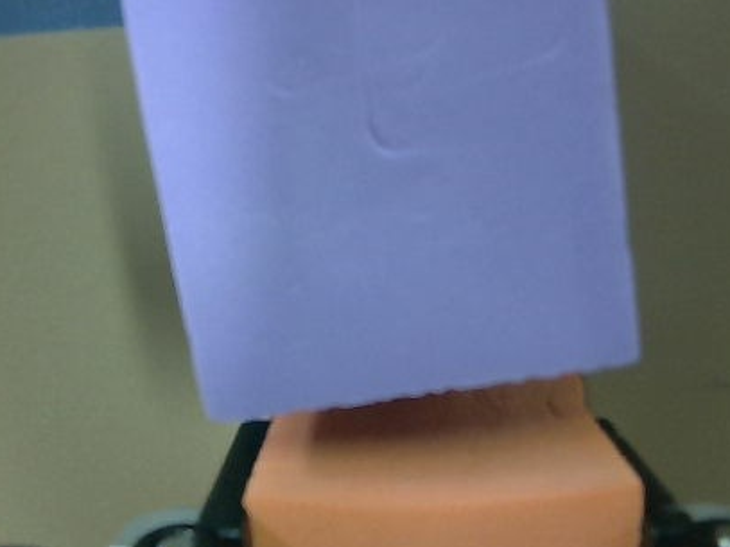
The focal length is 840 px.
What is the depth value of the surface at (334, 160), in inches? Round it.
4 in
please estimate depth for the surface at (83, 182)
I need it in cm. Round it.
17 cm
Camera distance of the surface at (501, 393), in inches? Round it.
5 in
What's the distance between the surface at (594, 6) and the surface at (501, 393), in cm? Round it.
6 cm
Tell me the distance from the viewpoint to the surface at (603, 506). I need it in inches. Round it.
4 in
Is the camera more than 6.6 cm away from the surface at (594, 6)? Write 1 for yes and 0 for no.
1
